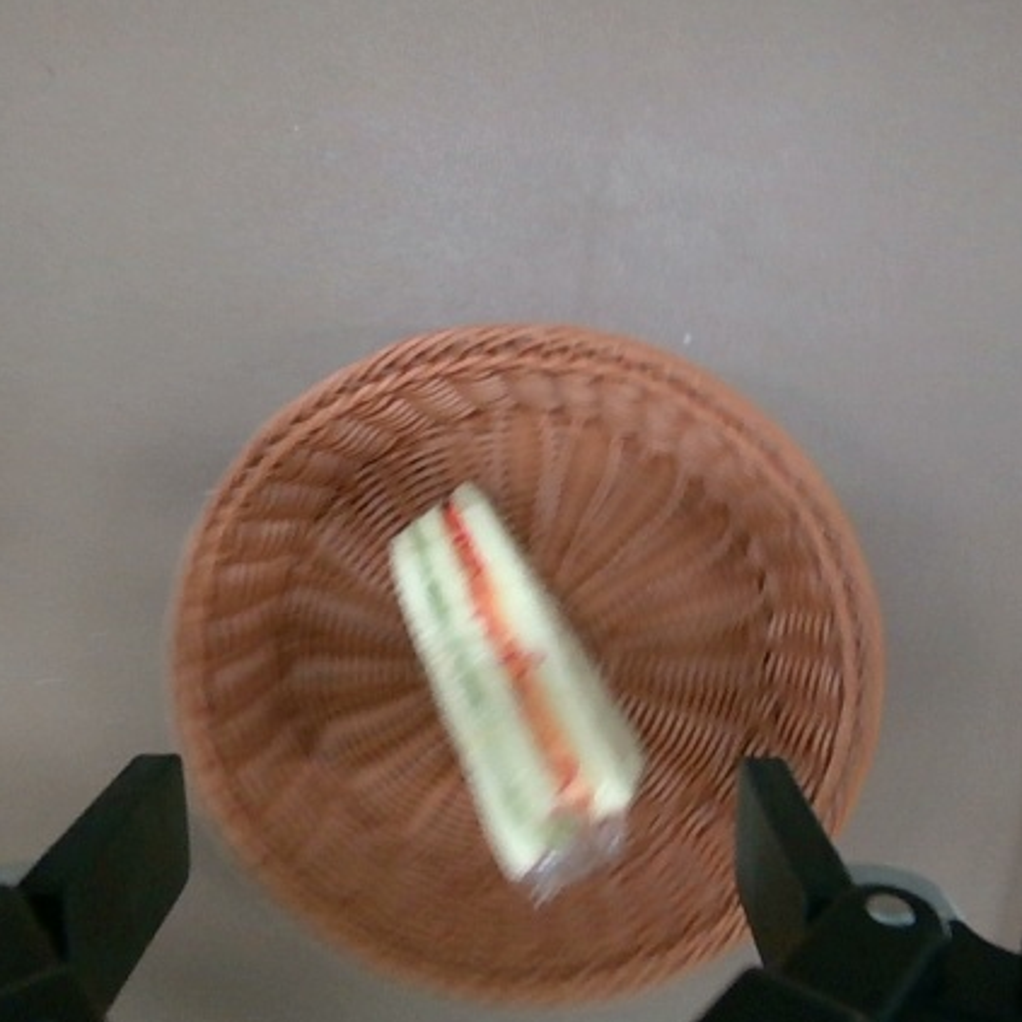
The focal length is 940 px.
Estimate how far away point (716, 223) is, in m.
0.41
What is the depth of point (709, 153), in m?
0.40
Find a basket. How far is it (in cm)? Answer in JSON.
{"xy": [726, 629], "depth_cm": 41.7}
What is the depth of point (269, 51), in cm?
40.3
